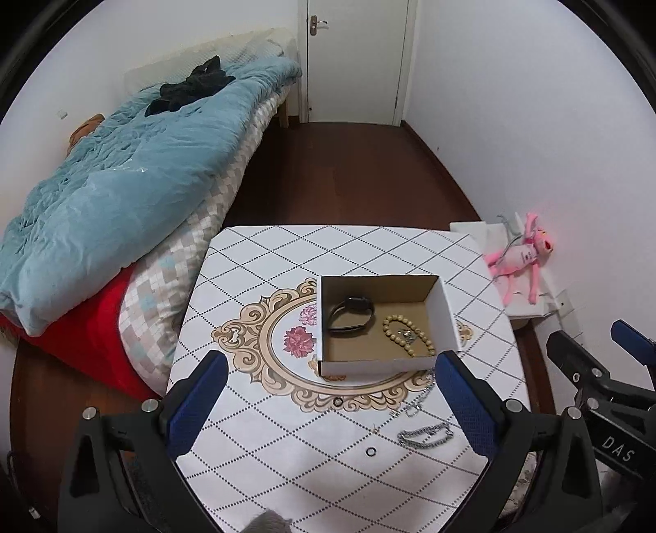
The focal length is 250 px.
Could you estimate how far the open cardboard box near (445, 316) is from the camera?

318 mm

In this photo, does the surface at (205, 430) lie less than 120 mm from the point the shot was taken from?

No

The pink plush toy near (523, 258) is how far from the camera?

695 mm

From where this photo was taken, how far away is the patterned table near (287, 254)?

448 mm

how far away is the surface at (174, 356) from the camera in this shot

355 mm

